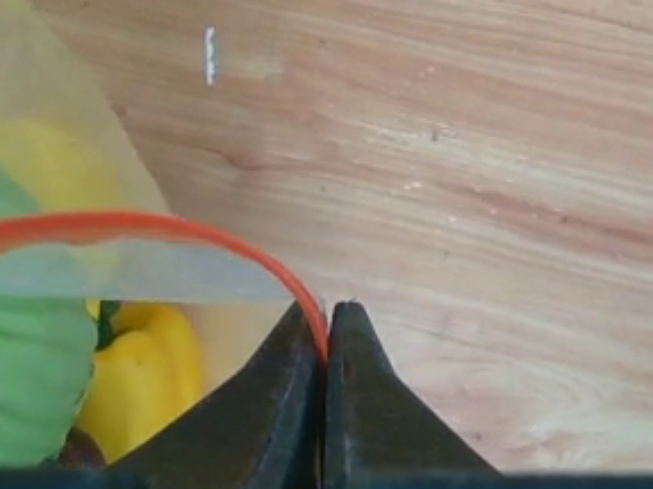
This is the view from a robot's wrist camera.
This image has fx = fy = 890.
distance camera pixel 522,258 402 mm
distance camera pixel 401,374 392 mm
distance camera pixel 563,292 402 mm
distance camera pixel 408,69 404 mm
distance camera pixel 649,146 412 mm
